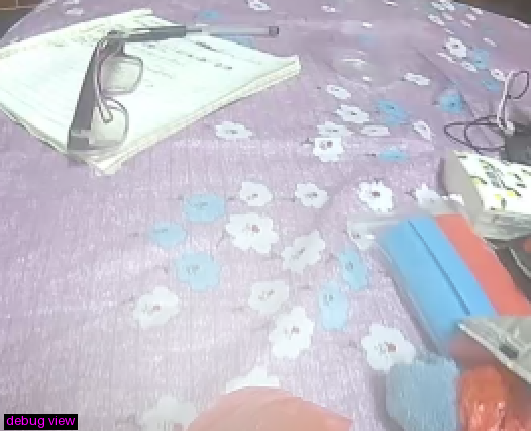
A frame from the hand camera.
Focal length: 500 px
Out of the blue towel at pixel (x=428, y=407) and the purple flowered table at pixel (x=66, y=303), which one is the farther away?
the purple flowered table
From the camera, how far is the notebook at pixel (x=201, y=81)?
32.9cm
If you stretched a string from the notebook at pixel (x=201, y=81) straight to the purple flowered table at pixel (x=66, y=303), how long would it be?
19.6cm
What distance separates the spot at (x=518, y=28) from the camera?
67.1cm
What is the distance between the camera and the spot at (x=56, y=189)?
23.4cm
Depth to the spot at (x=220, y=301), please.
19.4cm
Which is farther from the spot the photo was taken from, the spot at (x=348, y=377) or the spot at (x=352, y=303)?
the spot at (x=352, y=303)
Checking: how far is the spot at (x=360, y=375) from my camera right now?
17.6cm
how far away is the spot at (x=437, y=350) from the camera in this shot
18.8cm
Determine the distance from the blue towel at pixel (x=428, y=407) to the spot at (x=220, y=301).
9.0cm
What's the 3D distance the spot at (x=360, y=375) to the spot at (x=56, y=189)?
16.8cm
